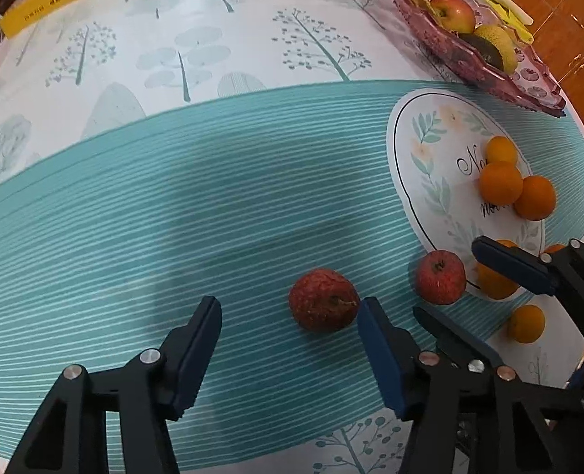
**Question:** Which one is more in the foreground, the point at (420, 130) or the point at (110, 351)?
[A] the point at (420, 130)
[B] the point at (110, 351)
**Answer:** [B]

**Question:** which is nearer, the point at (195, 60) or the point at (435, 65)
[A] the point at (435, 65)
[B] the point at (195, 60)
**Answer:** [B]

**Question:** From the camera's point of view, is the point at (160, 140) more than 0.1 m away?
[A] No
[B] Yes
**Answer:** [B]

